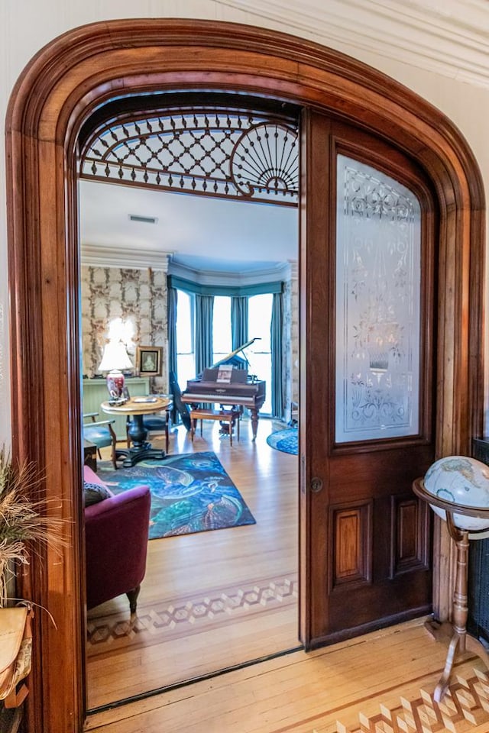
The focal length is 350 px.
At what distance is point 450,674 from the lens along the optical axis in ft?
5.20

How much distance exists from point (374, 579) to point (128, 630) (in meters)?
1.40

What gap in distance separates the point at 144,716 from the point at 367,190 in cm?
269

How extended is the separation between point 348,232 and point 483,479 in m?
1.33

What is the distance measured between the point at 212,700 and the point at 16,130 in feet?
7.88

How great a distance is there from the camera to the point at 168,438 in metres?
5.62

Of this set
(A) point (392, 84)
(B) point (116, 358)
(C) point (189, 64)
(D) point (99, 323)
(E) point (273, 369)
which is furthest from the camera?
(E) point (273, 369)

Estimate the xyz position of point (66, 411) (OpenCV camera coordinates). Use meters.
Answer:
(-0.67, 0.17, 1.32)

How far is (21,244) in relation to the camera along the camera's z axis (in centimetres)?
122

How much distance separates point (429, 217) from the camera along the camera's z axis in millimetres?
1991

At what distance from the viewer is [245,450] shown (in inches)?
219

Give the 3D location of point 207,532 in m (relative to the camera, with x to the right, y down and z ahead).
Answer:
(-0.32, 1.45, 3.07)

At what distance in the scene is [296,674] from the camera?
1.68 meters

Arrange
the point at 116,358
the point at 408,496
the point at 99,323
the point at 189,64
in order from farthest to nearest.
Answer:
the point at 99,323
the point at 116,358
the point at 408,496
the point at 189,64

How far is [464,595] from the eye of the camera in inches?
65.2

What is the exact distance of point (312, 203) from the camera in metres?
1.73

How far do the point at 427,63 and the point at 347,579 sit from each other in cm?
270

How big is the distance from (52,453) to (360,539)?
5.22 feet

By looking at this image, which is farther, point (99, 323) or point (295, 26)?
point (99, 323)

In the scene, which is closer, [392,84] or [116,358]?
[392,84]

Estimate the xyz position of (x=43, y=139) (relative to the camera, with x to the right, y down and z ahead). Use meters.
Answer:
(-0.71, -0.80, 1.24)

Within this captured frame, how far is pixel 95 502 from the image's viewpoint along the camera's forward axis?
1.91 meters
